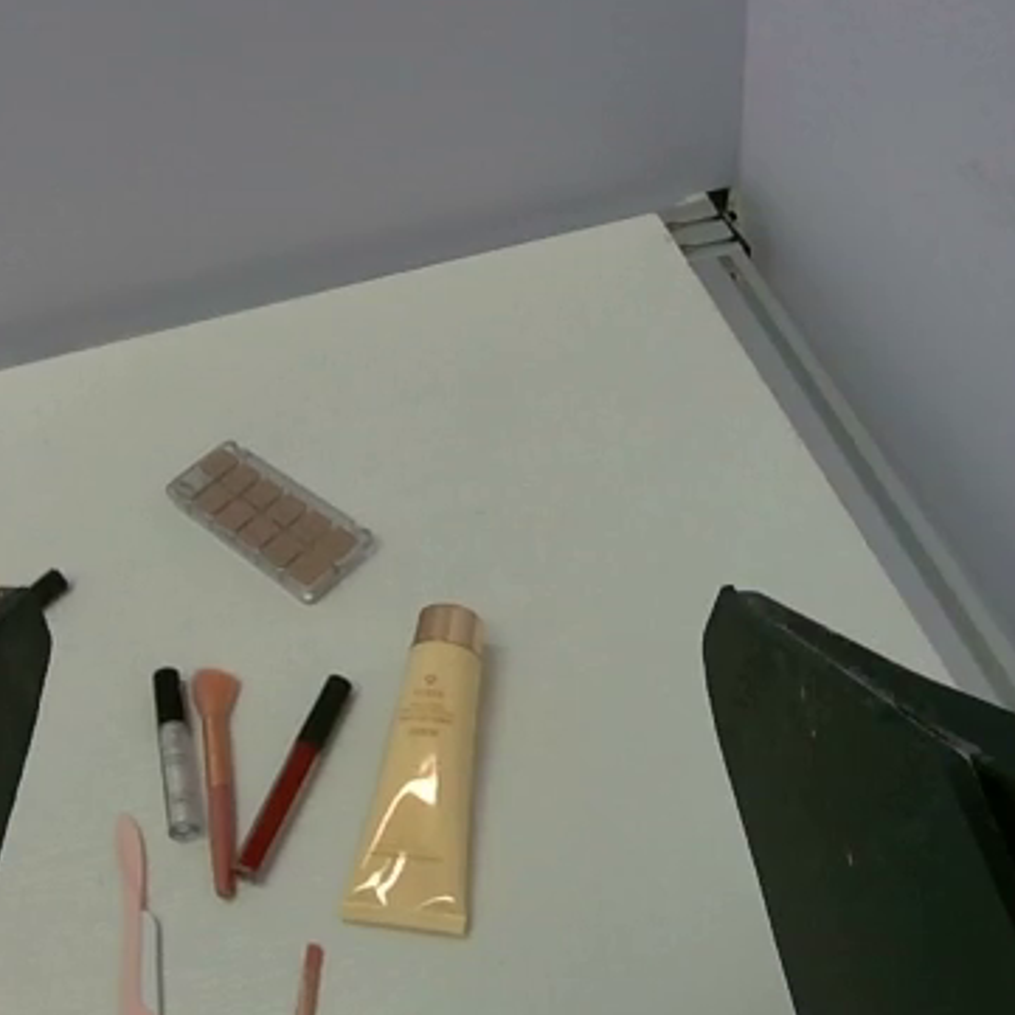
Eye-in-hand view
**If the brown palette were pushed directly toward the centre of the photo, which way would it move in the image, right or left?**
right

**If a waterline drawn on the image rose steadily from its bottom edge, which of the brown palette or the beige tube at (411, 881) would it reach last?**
the brown palette

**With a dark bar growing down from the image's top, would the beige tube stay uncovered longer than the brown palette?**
yes

